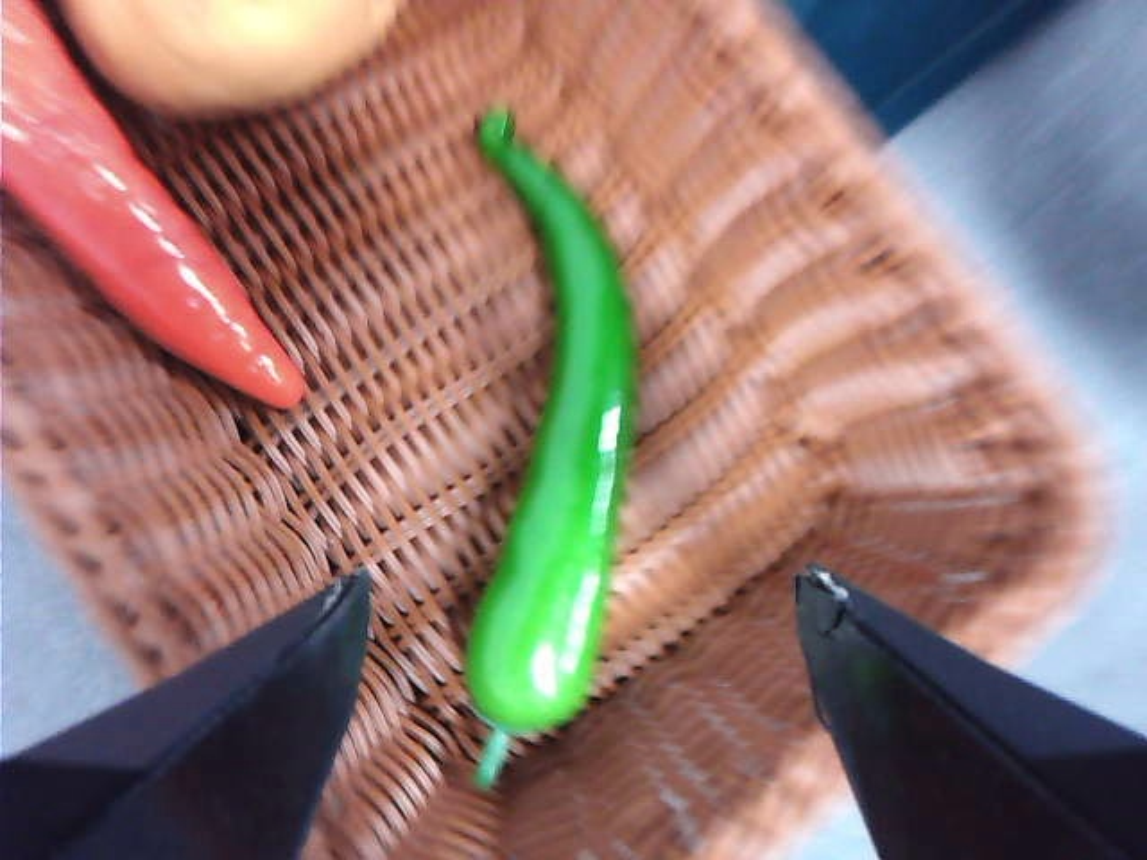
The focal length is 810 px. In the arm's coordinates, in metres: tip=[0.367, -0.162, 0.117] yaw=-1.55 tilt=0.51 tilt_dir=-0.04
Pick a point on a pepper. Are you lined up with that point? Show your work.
Pepper: pixel (560, 466)
Going straight down, the gripper lands at: (579, 582)
Offset right in the image ≈ -0.004 m
Offset up in the image ≈ 0.028 m
Image right, in the arm's axes = (cos(yaw), sin(yaw)) = (cos(-1.55), sin(-1.55)) = (0.021, -1.000)
Image up, in the arm's axes = (-sin(yaw), cos(yaw)) = (1.000, 0.021)
Move = offset right × image right + offset up × image up = -0.004 × (0.021, -1.000) + 0.028 × (1.000, 0.021) = (0.028, 0.005) m
Goal = tip + move = (0.367, -0.162) + (0.028, 0.005) = (0.395, -0.157) m
Distance to move = √(0.028² + 0.005²) = 0.028 m
Lined up (within 0.02 m)? 0.028 ≥ 0.02, so no
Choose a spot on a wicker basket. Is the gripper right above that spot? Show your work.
Wicker basket: pixel (843, 375)
Going straight down, the gripper lands at: (579, 582)
Offset right in the image ≈ 0.071 m
Offset up in the image ≈ 0.054 m
Image right, in the arm's axes = (cos(yaw), sin(yaw)) = (cos(-1.55), sin(-1.55)) = (0.021, -1.000)
Image up, in the arm's axes = (-sin(yaw), cos(yaw)) = (1.000, 0.021)
Move = offset right × image right + offset up × image up = 0.071 × (0.021, -1.000) + 0.054 × (1.000, 0.021) = (0.055, -0.070) m
Goal = tip + move = (0.367, -0.162) + (0.055, -0.070) = (0.422, -0.232) m
Distance to move = √(0.055² + (-0.070)²) = 0.089 m
Lined up (within 0.02 m)? 0.089 ≥ 0.02, so no
